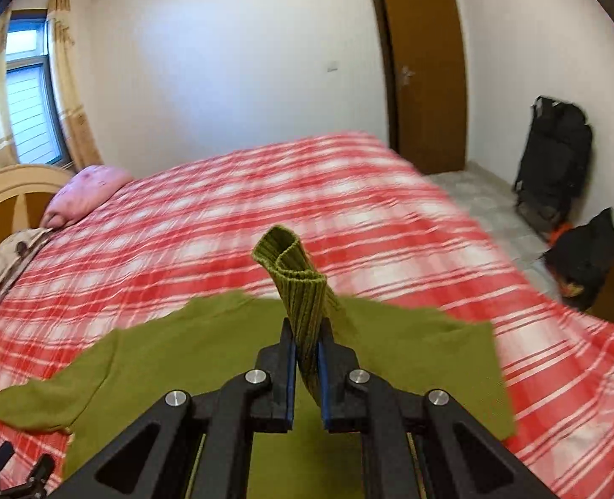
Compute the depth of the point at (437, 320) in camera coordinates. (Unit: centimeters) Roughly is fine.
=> 25
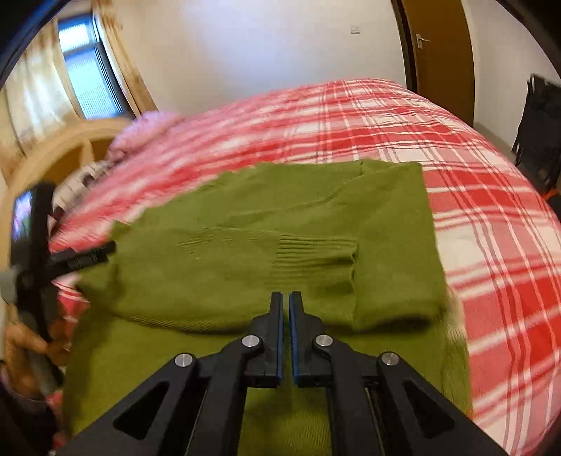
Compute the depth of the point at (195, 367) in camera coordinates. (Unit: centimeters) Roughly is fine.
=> 6
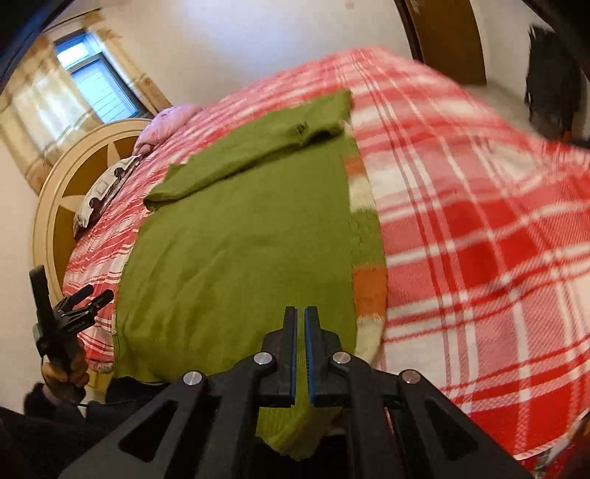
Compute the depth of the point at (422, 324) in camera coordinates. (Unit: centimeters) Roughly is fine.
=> 13
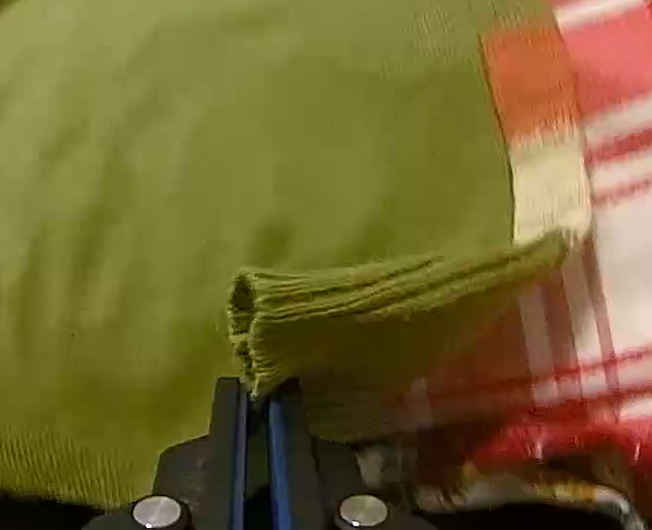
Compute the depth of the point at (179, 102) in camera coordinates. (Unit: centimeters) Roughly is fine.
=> 21
